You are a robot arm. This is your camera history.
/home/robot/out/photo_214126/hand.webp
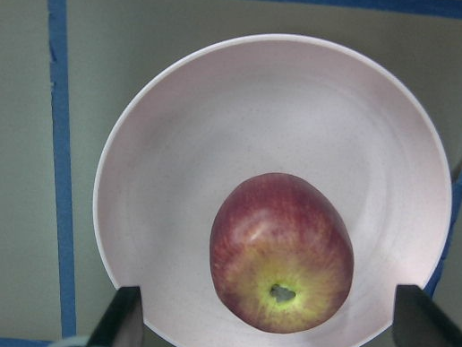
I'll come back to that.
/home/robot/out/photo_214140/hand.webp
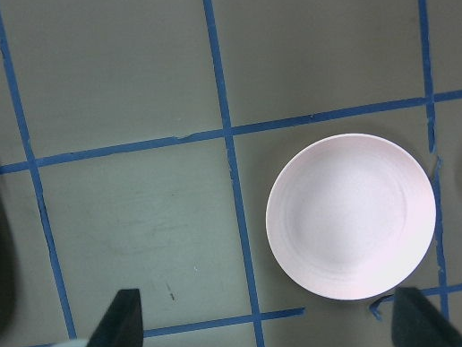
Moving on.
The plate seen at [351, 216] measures 0.196 metres across.
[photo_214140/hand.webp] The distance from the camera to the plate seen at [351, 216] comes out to 0.505 metres.
